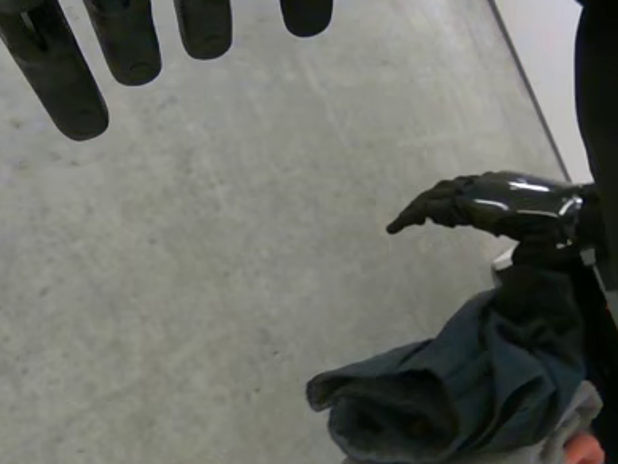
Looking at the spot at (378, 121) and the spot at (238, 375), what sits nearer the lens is the spot at (238, 375).
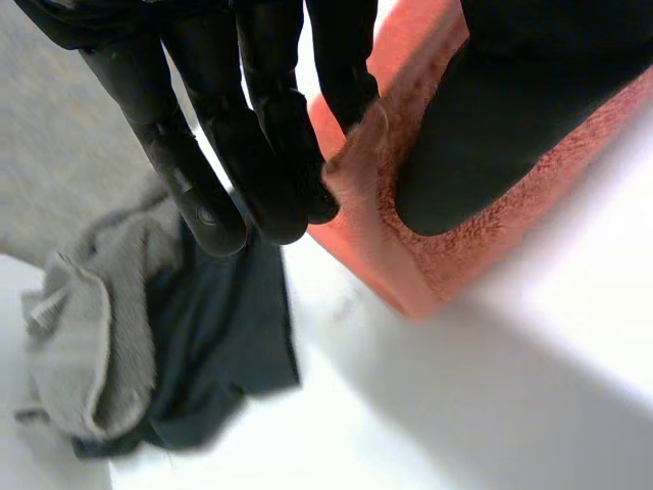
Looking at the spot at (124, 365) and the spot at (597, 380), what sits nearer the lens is the spot at (597, 380).
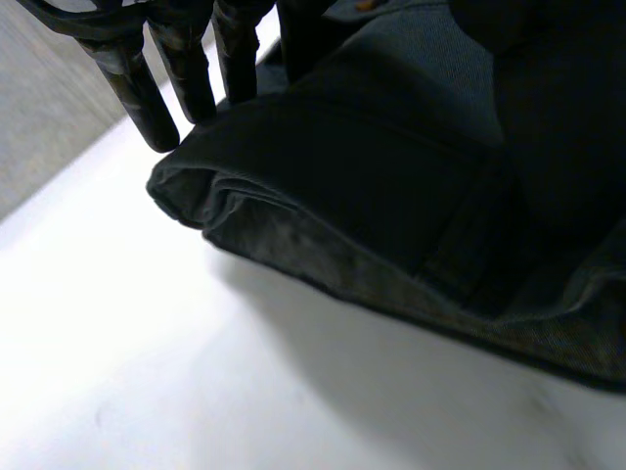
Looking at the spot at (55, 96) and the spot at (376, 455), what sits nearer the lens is the spot at (376, 455).
